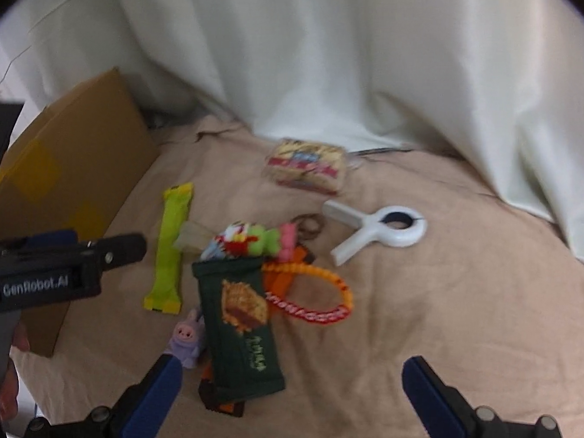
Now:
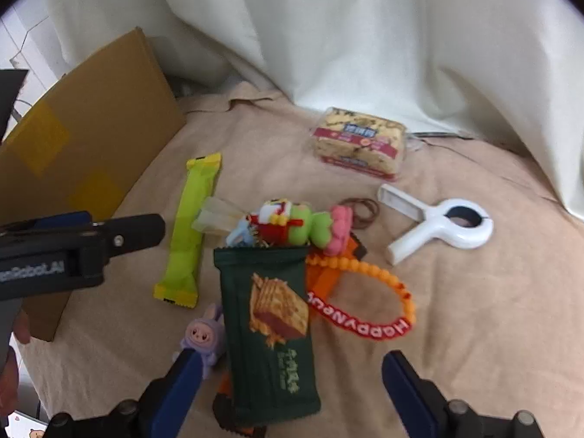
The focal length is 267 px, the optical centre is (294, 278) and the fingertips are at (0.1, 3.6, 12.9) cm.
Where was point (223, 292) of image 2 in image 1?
[202, 297]
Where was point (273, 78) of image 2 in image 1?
[234, 111]
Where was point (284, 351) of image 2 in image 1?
[250, 338]
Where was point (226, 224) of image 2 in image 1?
[200, 243]
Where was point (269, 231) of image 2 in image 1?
[233, 246]
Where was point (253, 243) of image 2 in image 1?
[222, 257]
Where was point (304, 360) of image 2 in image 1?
[267, 344]
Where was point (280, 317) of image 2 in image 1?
[245, 311]
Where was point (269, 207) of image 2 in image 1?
[232, 228]
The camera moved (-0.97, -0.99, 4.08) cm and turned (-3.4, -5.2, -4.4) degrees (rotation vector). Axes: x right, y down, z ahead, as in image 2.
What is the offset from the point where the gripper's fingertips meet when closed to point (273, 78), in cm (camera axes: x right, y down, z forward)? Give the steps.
Same point in image 1: (234, 111)
Lens distortion: too large to triangulate
Estimated depth ≈ 22.5 cm
Right of the camera ≈ -2.2 cm
Down from the camera ≈ -21.2 cm
Offset = (right, down, depth) - fingertips = (-2.2, -21.2, 22.5) - (0.1, 3.6, 12.9) = (-2.3, -24.8, 9.6) cm
If I closed now, would that point be between the fingertips? no
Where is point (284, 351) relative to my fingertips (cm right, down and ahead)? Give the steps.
Same point in image 1: (250, 338)
Lens distortion: small
Without the rotation = (250, 338) rotated by (3.4, 5.2, 4.4) degrees = (271, 318)
Parallax in y = 318 - 351 = -33 px
Pixels from centre = 318 - 278 = 40 px
Depth = (focal length * move down - pixels from centre * move ahead) / parallax = (267 * (-0.99) - 40 * 4.08) / (-33) = (-264.33 - 163.2) / (-33) = -427.53 / (-33) = 13.0 cm
Right of the camera = (x - centre x) * depth / focal length = (284 - 294) * 13.0 / 267 = -0.5 cm
Down from the camera = (y - centre y) * depth / focal length = (351 - 278) * 13.0 / 267 = 3.6 cm
Offset = (right, down, depth) - fingertips = (-0.5, 3.6, 13.0) - (0.1, 3.6, 12.9) = (-0.6, 0.0, 0.1) cm
If I closed now, would that point be between the fingertips? yes
